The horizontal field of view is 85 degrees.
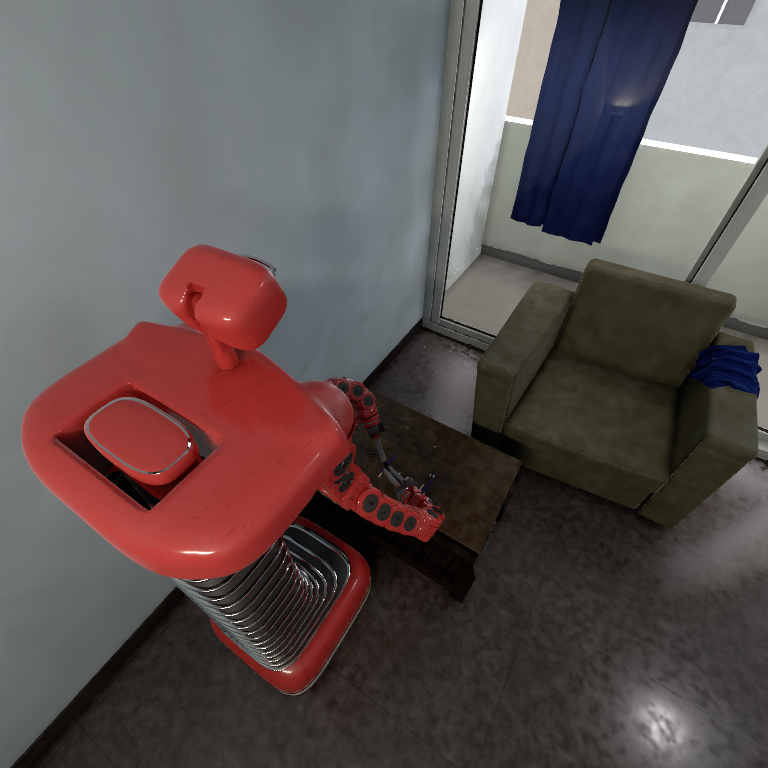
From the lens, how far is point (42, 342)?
904 mm

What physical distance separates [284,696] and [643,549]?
1605 millimetres

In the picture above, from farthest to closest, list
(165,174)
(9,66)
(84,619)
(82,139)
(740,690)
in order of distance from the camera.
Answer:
(740,690) > (84,619) > (165,174) > (82,139) > (9,66)

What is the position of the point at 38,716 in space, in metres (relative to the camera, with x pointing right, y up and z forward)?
(-1.092, -1.051, 1.319)

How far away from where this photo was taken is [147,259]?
3.383 feet

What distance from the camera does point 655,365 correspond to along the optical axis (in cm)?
196.7

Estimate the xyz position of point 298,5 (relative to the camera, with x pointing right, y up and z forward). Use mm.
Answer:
(-227, 1006, 1109)

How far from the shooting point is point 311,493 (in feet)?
2.263

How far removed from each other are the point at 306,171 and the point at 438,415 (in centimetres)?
144.9

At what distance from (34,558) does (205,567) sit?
2.830 ft

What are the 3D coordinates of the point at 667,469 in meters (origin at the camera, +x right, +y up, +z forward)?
(1.160, -0.350, 1.707)

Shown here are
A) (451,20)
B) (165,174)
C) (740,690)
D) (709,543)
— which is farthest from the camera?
(709,543)

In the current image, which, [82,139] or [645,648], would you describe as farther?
[645,648]

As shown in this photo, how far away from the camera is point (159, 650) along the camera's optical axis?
1.593m

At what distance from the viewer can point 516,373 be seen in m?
1.677

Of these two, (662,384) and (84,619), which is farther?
(662,384)

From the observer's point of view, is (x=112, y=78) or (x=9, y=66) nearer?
(x=9, y=66)

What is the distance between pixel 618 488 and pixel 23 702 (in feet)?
7.488

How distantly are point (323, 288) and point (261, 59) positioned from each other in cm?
78.4

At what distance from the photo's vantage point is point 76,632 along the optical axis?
131.6 centimetres

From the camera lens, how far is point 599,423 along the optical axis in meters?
1.858

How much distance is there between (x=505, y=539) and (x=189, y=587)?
1474 mm

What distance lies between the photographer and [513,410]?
1932 millimetres
